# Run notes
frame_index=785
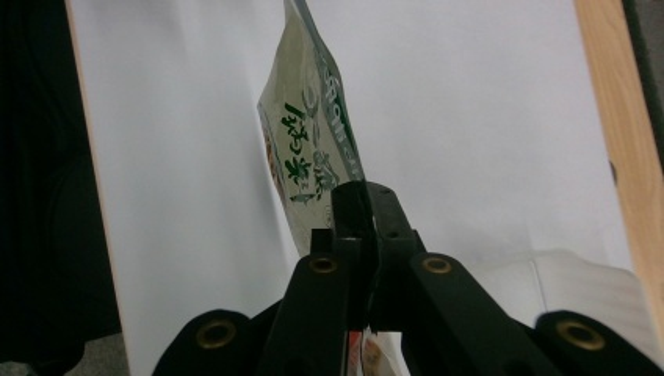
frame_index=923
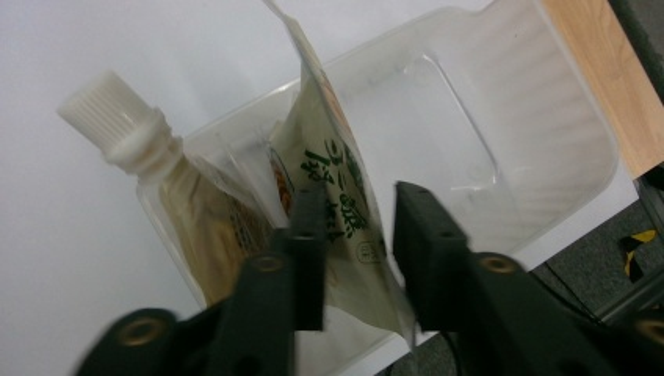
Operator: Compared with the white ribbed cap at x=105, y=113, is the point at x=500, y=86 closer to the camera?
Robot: no
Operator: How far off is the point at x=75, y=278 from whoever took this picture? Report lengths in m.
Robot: 0.229 metres
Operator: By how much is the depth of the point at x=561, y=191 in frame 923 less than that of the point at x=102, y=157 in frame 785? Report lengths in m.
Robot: 0.076 metres
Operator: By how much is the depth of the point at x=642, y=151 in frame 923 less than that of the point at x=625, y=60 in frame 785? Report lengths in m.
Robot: 0.075 metres
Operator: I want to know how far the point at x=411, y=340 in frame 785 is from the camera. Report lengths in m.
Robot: 0.073 metres
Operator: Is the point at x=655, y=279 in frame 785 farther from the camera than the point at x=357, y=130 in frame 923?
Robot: yes
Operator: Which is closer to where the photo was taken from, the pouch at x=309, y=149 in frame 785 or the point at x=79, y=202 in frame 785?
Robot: the pouch at x=309, y=149 in frame 785
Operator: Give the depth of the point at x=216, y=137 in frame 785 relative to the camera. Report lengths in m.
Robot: 0.302 metres
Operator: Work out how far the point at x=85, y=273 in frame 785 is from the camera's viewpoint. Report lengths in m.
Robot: 0.367 metres
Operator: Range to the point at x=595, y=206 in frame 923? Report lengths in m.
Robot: 0.290 metres
